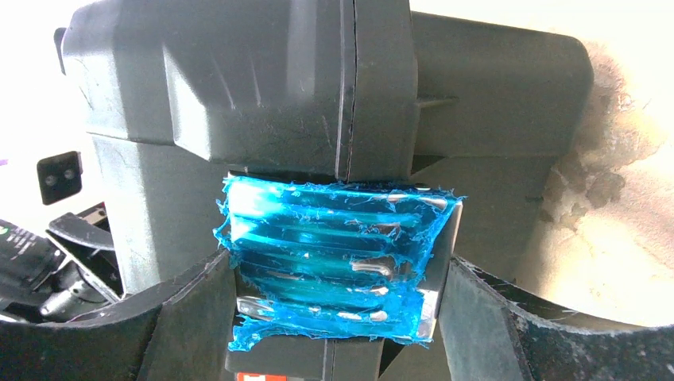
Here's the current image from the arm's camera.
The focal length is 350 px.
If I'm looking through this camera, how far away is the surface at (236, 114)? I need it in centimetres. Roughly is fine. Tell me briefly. The estimated depth of the surface at (236, 114) from the camera is 10 cm.
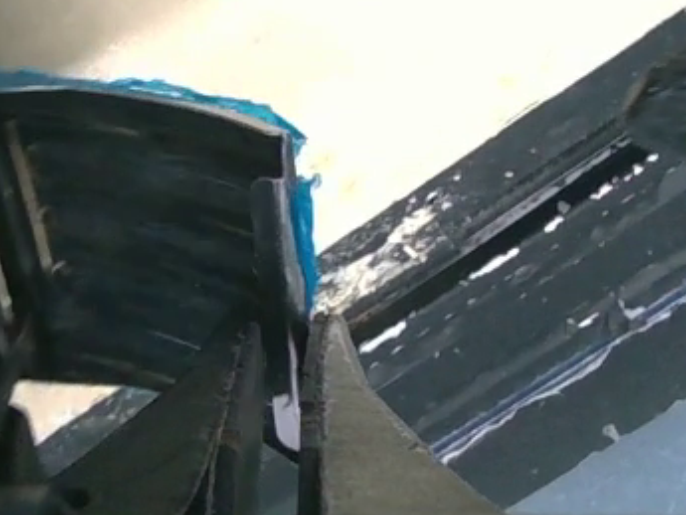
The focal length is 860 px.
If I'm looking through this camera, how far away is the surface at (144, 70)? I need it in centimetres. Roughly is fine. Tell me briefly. The estimated depth of the surface at (144, 70) from the camera is 23 cm.
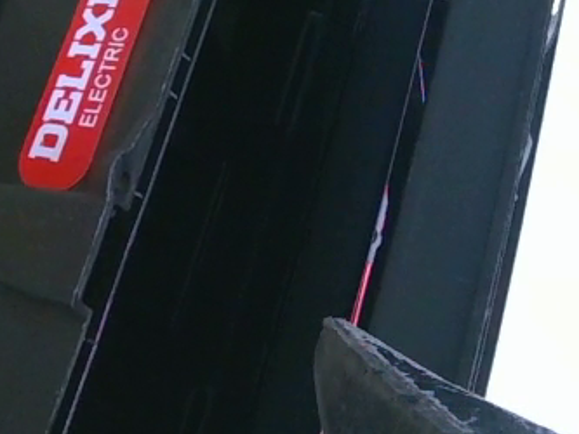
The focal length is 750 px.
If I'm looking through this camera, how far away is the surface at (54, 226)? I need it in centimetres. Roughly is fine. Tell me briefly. The estimated depth of the surface at (54, 226) from the camera is 18 cm.
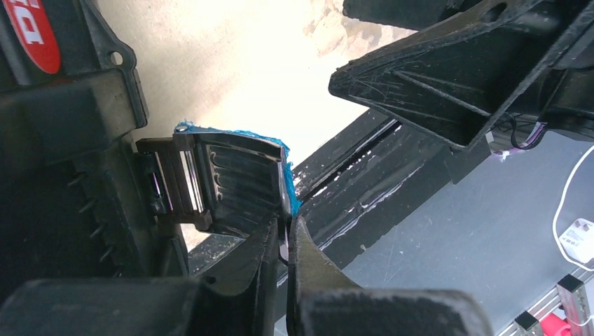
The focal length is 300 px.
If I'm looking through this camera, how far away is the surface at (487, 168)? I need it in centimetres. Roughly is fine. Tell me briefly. The estimated depth of the surface at (487, 168) from the camera is 40 cm.
